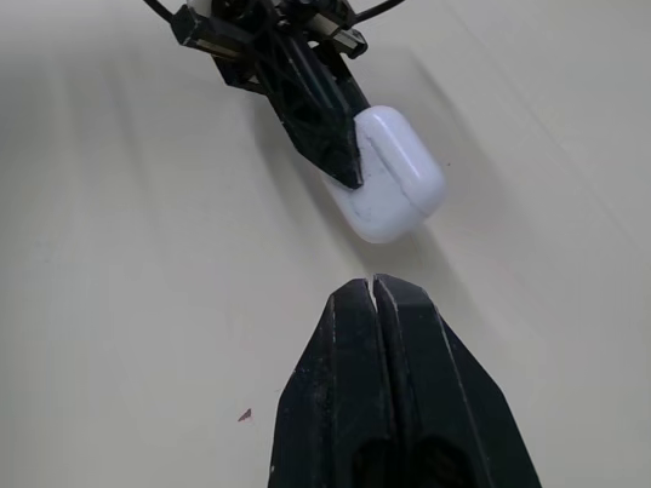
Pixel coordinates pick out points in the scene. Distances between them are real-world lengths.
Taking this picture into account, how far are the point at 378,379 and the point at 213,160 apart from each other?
23.8 cm

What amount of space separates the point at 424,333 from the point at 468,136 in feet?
0.826

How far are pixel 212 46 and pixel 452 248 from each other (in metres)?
0.154

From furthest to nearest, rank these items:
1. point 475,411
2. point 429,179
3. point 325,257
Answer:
point 325,257 → point 429,179 → point 475,411

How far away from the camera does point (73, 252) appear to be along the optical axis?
250 millimetres

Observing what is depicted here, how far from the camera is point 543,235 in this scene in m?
0.260

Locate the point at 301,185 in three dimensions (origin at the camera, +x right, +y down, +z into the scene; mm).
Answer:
(-14, -33, 274)

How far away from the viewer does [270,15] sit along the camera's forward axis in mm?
190

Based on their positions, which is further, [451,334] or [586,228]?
[586,228]

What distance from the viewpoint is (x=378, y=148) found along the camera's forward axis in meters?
0.186

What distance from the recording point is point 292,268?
9.76 inches

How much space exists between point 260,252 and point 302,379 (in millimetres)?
188

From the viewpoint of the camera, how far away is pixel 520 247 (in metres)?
0.255

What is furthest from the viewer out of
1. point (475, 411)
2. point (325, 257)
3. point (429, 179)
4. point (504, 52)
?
point (504, 52)

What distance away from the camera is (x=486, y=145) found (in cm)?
29.4

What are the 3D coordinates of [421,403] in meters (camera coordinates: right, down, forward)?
(0.013, 0.021, 0.062)

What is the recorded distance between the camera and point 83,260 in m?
0.247

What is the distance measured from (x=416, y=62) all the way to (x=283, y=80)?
0.172 meters

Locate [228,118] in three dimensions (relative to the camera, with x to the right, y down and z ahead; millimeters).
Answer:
(-61, -79, 297)

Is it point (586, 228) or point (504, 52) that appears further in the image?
point (504, 52)

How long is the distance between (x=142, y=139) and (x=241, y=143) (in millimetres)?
60

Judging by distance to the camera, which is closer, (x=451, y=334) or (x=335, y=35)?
(x=451, y=334)

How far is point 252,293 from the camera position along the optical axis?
0.241 metres
